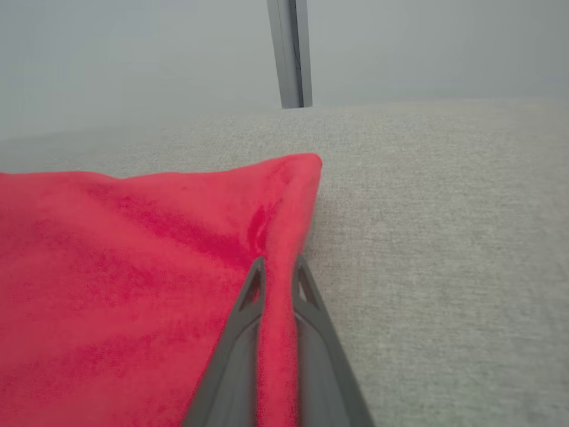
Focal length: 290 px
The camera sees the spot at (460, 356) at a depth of 0.094 metres.
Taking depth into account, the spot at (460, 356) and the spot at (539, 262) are 0.059 metres apart.
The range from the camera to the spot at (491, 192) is 0.157 metres.
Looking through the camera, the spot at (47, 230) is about 0.132 metres away.
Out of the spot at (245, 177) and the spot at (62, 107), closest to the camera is the spot at (245, 177).
